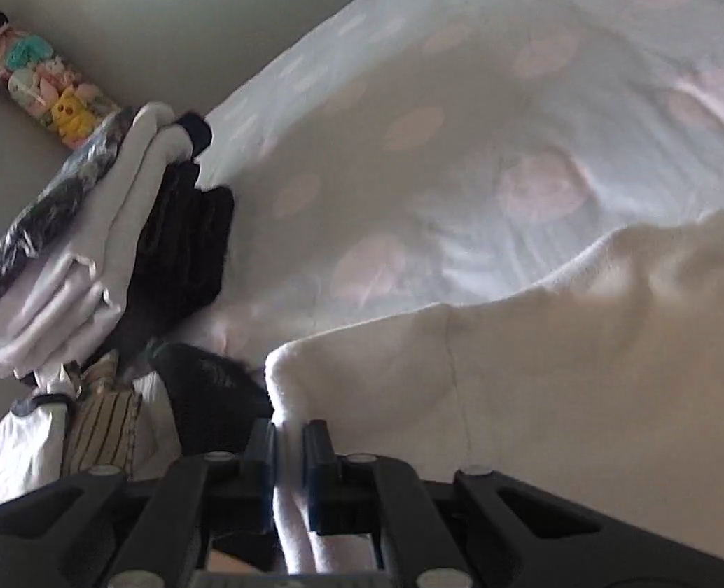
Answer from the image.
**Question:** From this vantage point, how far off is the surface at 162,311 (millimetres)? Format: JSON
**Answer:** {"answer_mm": 532}

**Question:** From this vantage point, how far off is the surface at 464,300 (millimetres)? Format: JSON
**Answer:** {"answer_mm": 342}

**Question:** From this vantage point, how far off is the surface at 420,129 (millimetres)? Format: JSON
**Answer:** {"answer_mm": 502}

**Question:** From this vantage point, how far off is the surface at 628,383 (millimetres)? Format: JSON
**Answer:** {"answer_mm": 207}

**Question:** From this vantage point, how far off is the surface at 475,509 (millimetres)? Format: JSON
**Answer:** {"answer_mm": 79}

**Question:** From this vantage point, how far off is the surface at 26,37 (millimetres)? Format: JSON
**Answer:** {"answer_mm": 1592}

